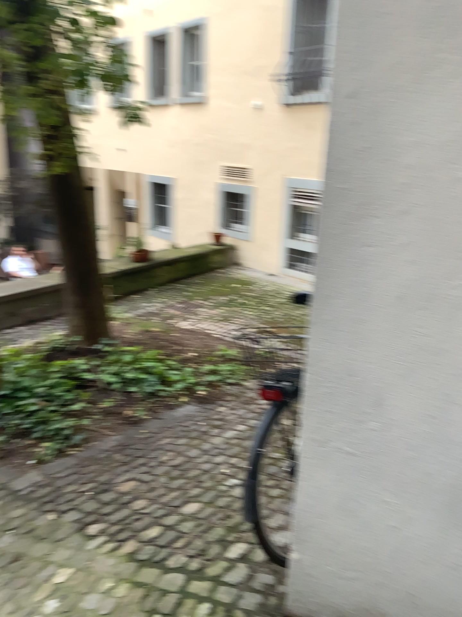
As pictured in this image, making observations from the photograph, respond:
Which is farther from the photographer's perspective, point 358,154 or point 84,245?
point 84,245

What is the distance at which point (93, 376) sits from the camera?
390 centimetres

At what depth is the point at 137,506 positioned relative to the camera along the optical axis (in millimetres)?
2467

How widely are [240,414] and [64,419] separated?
3.85ft

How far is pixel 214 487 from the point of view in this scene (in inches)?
103

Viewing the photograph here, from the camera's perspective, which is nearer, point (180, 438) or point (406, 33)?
point (406, 33)

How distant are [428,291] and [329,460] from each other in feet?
1.99

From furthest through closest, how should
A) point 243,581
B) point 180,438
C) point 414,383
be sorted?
point 180,438, point 243,581, point 414,383

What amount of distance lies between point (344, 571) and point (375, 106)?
4.53ft

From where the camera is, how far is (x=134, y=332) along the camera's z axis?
4859mm

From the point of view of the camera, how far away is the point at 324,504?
5.28ft

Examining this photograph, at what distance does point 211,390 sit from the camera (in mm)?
3957

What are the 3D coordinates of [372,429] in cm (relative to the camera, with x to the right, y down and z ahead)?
(41, 36, 146)

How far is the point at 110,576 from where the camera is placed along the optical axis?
2.02m

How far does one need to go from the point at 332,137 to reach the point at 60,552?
1952mm

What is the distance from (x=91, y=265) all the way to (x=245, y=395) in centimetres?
176

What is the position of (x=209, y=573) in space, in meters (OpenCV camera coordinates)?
(-0.08, 1.06, 2.01)

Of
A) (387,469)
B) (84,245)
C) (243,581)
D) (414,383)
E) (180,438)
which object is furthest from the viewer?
(84,245)

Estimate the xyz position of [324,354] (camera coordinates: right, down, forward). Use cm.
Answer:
(28, 15, 150)

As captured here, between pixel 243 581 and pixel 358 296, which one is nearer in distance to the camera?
pixel 358 296

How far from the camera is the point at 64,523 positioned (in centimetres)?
235

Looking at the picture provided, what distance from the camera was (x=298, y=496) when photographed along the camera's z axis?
1.72 meters

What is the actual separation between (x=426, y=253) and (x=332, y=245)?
248mm
